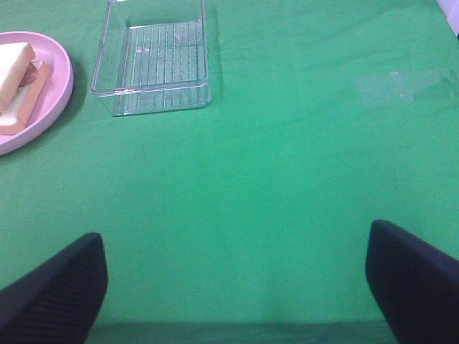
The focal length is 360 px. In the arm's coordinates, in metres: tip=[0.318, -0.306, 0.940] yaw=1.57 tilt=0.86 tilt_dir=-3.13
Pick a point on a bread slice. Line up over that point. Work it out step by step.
Bread slice: at (13, 118)
Spot straight below the gripper: (226, 313)
Gap right in the image ≈ -0.244 m
Gap up in the image ≈ 0.210 m
Image right, in the arm's axes = (cos(yaw), sin(yaw)) = (cos(1.57), sin(1.57)) = (0.001, 1.000)
Image up, in the arm's axes = (-sin(yaw), cos(yaw)) = (-1.000, 0.001)
Move = gap right × image right + gap up × image up = -0.244 × (0.001, 1.000) + 0.210 × (-1.000, 0.001) = (-0.210, -0.244) m
New position = tip + move = (0.318, -0.306) + (-0.210, -0.244) = (0.108, -0.550) m
Distance to move = √((-0.210)² + (-0.244)²) = 0.322 m
Lined up already (within 0.02 m)? 0.322 ≥ 0.02, so no
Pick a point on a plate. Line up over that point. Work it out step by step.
Plate: at (54, 96)
Spot straight below the gripper: (226, 313)
Gap right in the image ≈ -0.217 m
Gap up in the image ≈ 0.258 m
Image right, in the arm's axes = (cos(yaw), sin(yaw)) = (cos(1.57), sin(1.57)) = (0.001, 1.000)
Image up, in the arm's axes = (-sin(yaw), cos(yaw)) = (-1.000, 0.001)
Move = gap right × image right + gap up × image up = -0.217 × (0.001, 1.000) + 0.258 × (-1.000, 0.001) = (-0.258, -0.217) m
New position = tip + move = (0.318, -0.306) + (-0.258, -0.217) = (0.060, -0.523) m
Distance to move = √((-0.258)² + (-0.217)²) = 0.337 m
Lined up already (within 0.02 m)? 0.337 ≥ 0.02, so no
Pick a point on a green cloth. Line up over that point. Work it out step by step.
Green cloth: at (233, 207)
Spot straight below the gripper: (226, 313)
Gap right in the image ≈ 0.007 m
Gap up in the image ≈ 0.098 m
Image right, in the arm's axes = (cos(yaw), sin(yaw)) = (cos(1.57), sin(1.57)) = (0.001, 1.000)
Image up, in the arm's axes = (-sin(yaw), cos(yaw)) = (-1.000, 0.001)
Move = gap right × image right + gap up × image up = 0.007 × (0.001, 1.000) + 0.098 × (-1.000, 0.001) = (-0.098, 0.007) m
New position = tip + move = (0.318, -0.306) + (-0.098, 0.007) = (0.220, -0.299) m
Distance to move = √((-0.098)² + 0.007²) = 0.098 m
Lined up already (within 0.02 m)? 0.098 ≥ 0.02, so no
